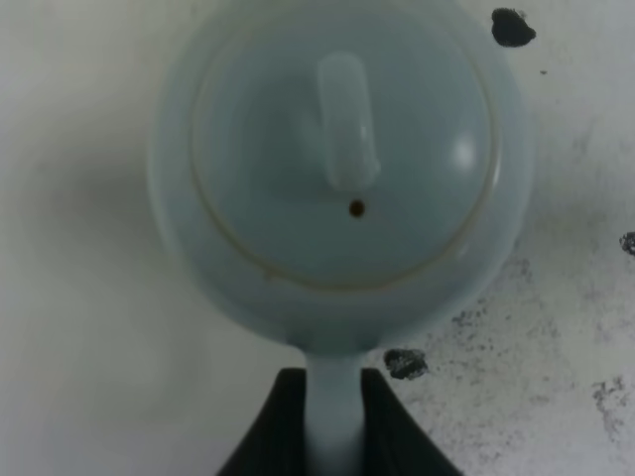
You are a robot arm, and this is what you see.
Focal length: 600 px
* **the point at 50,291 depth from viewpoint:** 18.2 centimetres
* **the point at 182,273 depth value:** 17.4 centimetres
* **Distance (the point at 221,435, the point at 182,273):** 5.0 centimetres
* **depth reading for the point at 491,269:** 16.3 centimetres
